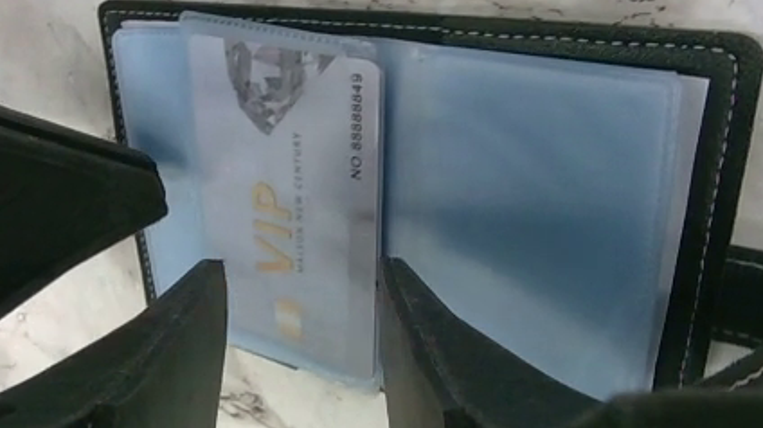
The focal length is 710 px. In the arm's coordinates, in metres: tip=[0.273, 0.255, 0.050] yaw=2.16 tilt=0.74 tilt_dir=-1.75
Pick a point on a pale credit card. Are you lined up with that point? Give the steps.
Pale credit card: at (285, 108)
Where the gripper would land, going straight down: (358, 230)
Gap right in the image ≈ -0.020 m
Gap up in the image ≈ 0.027 m
Image right, in the arm's axes = (cos(yaw), sin(yaw)) = (cos(2.16), sin(2.16)) = (-0.556, 0.831)
Image up, in the arm's axes = (-sin(yaw), cos(yaw)) = (-0.831, -0.556)
Move = gap right * image right + gap up * image up = -0.020 * (-0.556, 0.831) + 0.027 * (-0.831, -0.556) = (-0.011, -0.032) m
Goal = tip + move = (0.273, 0.255) + (-0.011, -0.032) = (0.262, 0.223) m
Distance to move = sqrt((-0.011)^2 + (-0.032)^2) = 0.034 m
Lined up (within 0.02 m)? 0.034 >= 0.02, so no
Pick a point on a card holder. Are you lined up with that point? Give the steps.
Card holder: at (722, 58)
Where the gripper would land, going straight down: (358, 230)
Gap right in the image ≈ 0.068 m
Gap up in the image ≈ 0.047 m
Image right, in the arm's axes = (cos(yaw), sin(yaw)) = (cos(2.16), sin(2.16)) = (-0.556, 0.831)
Image up, in the arm's axes = (-sin(yaw), cos(yaw)) = (-0.831, -0.556)
Move = gap right * image right + gap up * image up = 0.068 * (-0.556, 0.831) + 0.047 * (-0.831, -0.556) = (-0.077, 0.030) m
Goal = tip + move = (0.273, 0.255) + (-0.077, 0.030) = (0.196, 0.285) m
Distance to move = sqrt((-0.077)^2 + 0.030^2) = 0.083 m
Lined up (within 0.02 m)? 0.083 >= 0.02, so no
